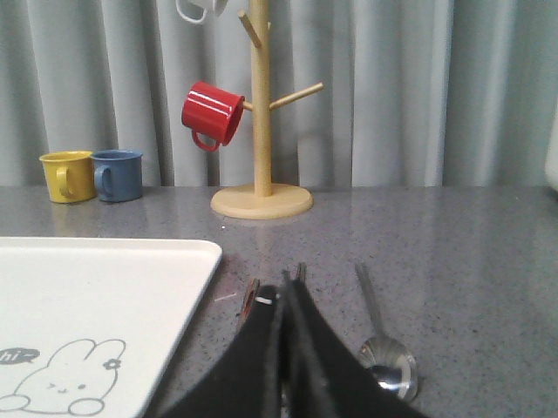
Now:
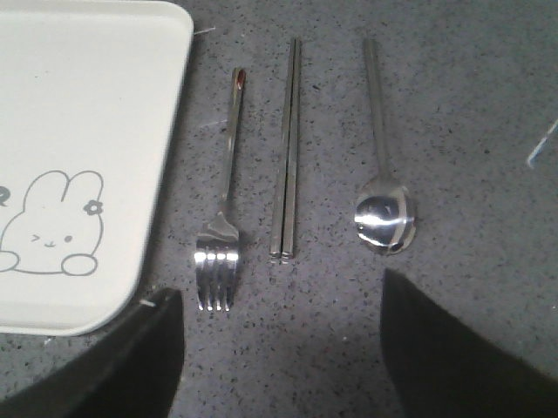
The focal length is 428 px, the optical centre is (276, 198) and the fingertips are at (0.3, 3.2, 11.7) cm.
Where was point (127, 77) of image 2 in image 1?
[163, 283]
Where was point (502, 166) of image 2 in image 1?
[492, 341]
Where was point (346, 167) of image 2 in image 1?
[348, 339]
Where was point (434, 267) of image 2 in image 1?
[443, 415]
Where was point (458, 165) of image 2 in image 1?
[450, 340]
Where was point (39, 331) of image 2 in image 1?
out of view
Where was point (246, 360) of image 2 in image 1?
out of view
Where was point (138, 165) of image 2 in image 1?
[159, 336]
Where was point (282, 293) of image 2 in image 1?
out of view
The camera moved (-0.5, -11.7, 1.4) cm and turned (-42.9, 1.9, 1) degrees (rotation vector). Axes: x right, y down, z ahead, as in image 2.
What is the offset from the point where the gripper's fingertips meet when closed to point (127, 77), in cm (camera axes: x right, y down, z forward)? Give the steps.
In image 1: (163, 283)
Lens distortion: small
Without the rotation = (163, 283) rotated by (42.9, -1.9, -1) degrees = (127, -64)
Parallax in y = -64 - 77 = -141 px
Pixels from centre = -64 - 198 = -262 px
Depth = (focal length · move down - pixels from centre · move ahead) / parallax = (428 · (-11.7) - (-262) · 1.4) / (-141) = (-5007.6 - (-366.8)) / (-141) = -4640.8 / (-141) = 32.9 cm
Right of the camera ≈ -11.3 cm
Down from the camera ≈ -9.3 cm
Offset = (right, down, depth) - fingertips = (-11.3, -9.3, 32.9) - (0.3, 3.2, 11.7) = (-11.6, -12.5, 21.2) cm
Between the fingers? no
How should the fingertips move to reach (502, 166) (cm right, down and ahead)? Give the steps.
In image 1: (492, 341)
Lens distortion: small
Without the rotation = (492, 341) rotated by (42.9, -1.9, -1) degrees = (483, 0)
Parallax in y = 0 - 166 = -166 px
Pixels from centre = 0 - 198 = -198 px
Depth = (focal length · move down - pixels from centre · move ahead) / parallax = (428 · (-11.7) - (-198) · 1.4) / (-166) = (-5007.6 - (-277.2)) / (-166) = -4730.4 / (-166) = 28.5 cm
Right of the camera ≈ 14.9 cm
Down from the camera ≈ -2.1 cm
Offset = (right, down, depth) - fingertips = (14.9, -2.1, 28.5) - (0.3, 3.2, 11.7) = (14.6, -5.3, 16.8) cm
Between the fingers? no
